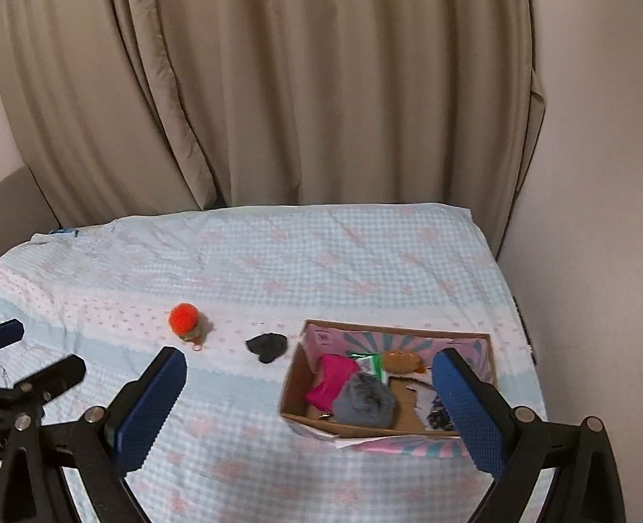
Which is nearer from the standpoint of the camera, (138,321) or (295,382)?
(295,382)

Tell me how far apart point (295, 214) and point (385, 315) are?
1.228ft

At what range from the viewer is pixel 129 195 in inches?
37.76

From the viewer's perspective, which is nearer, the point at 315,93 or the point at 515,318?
the point at 515,318

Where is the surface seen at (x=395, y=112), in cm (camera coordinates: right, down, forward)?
(20.7, -40.8, 71.4)

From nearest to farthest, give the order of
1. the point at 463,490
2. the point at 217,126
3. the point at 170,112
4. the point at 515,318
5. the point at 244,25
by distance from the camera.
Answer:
1. the point at 463,490
2. the point at 515,318
3. the point at 244,25
4. the point at 170,112
5. the point at 217,126

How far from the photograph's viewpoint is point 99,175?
89.3 cm

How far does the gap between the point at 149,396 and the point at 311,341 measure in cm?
39.4

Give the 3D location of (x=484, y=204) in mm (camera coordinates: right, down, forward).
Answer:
(540, -190, 853)

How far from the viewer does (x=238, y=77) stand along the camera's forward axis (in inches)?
26.14

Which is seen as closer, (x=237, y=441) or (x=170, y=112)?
(x=237, y=441)

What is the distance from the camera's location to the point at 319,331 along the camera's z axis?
458 millimetres

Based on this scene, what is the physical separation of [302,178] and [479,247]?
55.8 centimetres

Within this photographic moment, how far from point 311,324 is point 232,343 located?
7.52 inches

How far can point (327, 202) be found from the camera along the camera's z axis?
0.958 m

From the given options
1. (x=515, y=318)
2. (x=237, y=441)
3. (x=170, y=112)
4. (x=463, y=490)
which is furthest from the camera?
(x=170, y=112)

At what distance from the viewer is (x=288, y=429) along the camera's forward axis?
1.351ft

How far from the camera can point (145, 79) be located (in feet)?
2.184

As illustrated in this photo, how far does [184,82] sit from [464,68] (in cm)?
81.6

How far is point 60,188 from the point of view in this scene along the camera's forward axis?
91.3 cm

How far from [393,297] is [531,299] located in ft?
1.472

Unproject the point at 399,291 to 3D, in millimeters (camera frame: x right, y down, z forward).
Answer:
(164, 63, 601)

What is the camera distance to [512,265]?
2.608 ft
